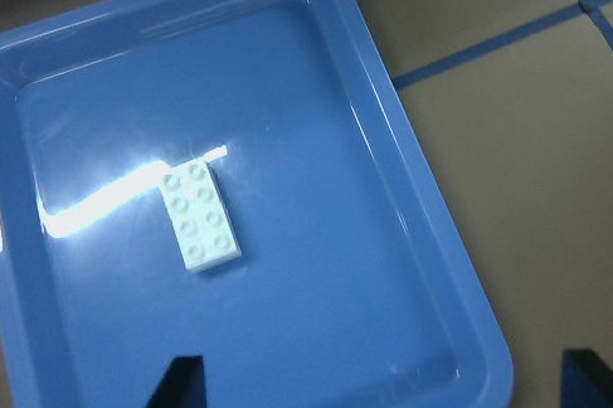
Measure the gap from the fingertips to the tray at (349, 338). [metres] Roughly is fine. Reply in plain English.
The fingertips are 0.20 m from the tray.

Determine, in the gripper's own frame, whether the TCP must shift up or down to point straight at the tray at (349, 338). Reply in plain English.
The gripper should go down.

